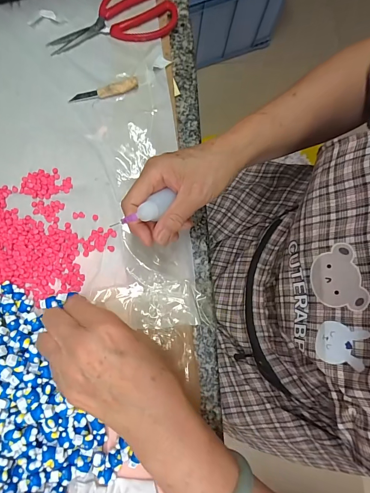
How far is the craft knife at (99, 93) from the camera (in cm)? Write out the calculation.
Edge pixels: (69, 103), (136, 78)
Physical size across the line of sight ≈ 8.6 cm
Apparent size = √((136 − 69)² + (103 − 78)²) = 72 px
Focal length ≈ 300 px
Distance = focal length × physical size ÷ apparent size = 300 × 8.6 ÷ 72 = 35.8 cm
